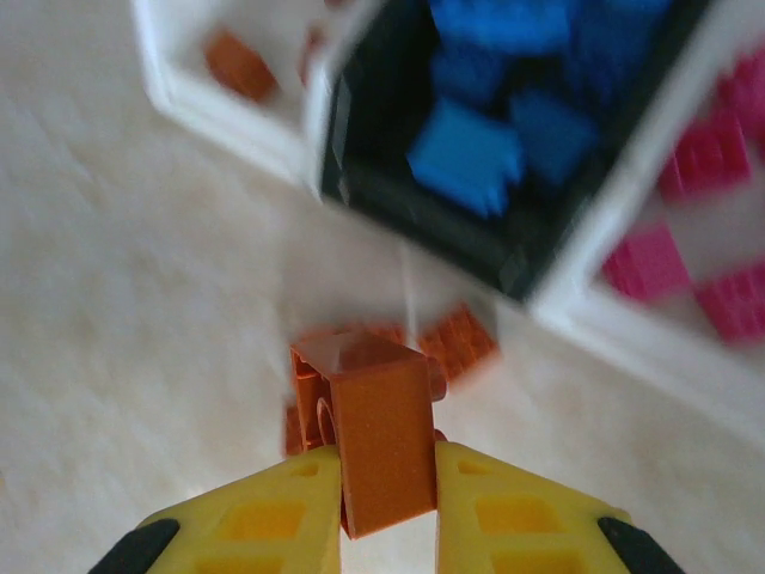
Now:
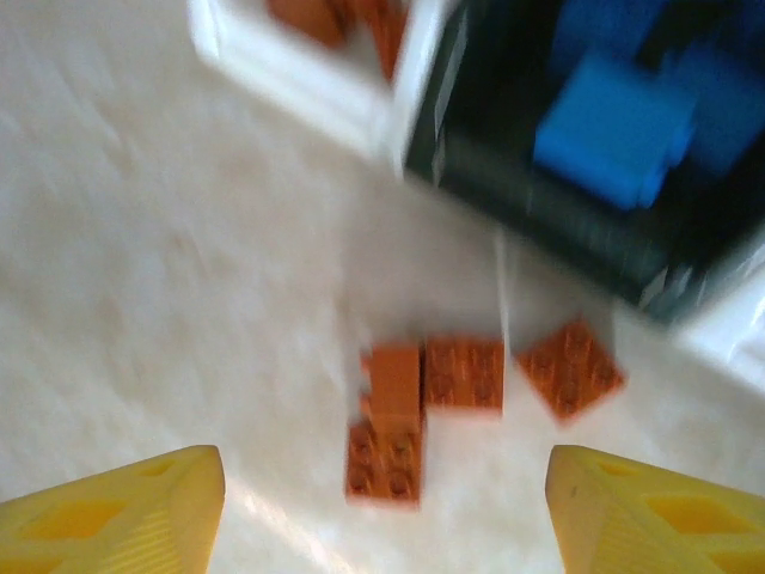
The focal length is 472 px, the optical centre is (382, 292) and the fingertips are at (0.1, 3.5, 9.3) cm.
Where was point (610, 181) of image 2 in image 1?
[467, 194]
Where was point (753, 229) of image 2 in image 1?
[571, 228]
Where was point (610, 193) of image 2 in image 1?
[470, 204]
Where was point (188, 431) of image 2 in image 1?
[155, 421]
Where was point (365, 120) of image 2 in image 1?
[288, 157]
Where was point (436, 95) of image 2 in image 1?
[333, 136]
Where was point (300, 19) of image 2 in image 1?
[233, 80]
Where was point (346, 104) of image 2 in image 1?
[271, 146]
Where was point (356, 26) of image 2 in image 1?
[282, 83]
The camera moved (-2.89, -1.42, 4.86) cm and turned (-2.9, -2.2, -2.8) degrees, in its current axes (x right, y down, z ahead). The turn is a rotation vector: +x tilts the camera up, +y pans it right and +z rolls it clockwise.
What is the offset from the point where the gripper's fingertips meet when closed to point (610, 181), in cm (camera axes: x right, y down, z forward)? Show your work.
Match in image 1: (467, 194)
Lens distortion: small
Corrected for the turn = (467, 194) rotated by (2.9, 2.2, 2.8) degrees = (492, 173)
Disparity in x = 492 - 610 = -118 px
Pixels from centre = 492 - 382 = 110 px
Depth = (focal length × move right - pixels from centre × move ahead) / disparity = (472 × (-2.89) - 110 × 4.86) / (-118) = (-1364.08 - 534.6) / (-118) = -1898.68 / (-118) = 16.1 cm
Right of the camera = (x - centre x) × depth / focal length = (610 - 382) × 16.1 / 472 = 7.8 cm
Down from the camera = (y - centre y) × depth / focal length = (181 - 292) × 16.1 / 472 = -3.8 cm
Offset = (right, down, depth) - fingertips = (7.8, -3.8, 16.1) - (0.1, 3.5, 9.3) = (7.7, -7.3, 6.8) cm
Between the fingers? no
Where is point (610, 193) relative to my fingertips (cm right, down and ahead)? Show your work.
Match in image 1: (470, 204)
Lens distortion: small
Corrected for the turn = (470, 204) rotated by (2.9, 2.2, 2.8) degrees = (495, 183)
Disparity in x = 495 - 610 = -115 px
Pixels from centre = 495 - 382 = 113 px
Depth = (focal length × move right - pixels from centre × move ahead) / disparity = (472 × (-2.89) - 113 × 4.86) / (-115) = (-1364.08 - 549.18) / (-115) = -1913.26 / (-115) = 16.6 cm
Right of the camera = (x - centre x) × depth / focal length = (610 - 382) × 16.6 / 472 = 8.0 cm
Down from the camera = (y - centre y) × depth / focal length = (193 - 292) × 16.6 / 472 = -3.5 cm
Offset = (right, down, depth) - fingertips = (8.0, -3.5, 16.6) - (0.1, 3.5, 9.3) = (7.9, -7.0, 7.3) cm
Between the fingers? no
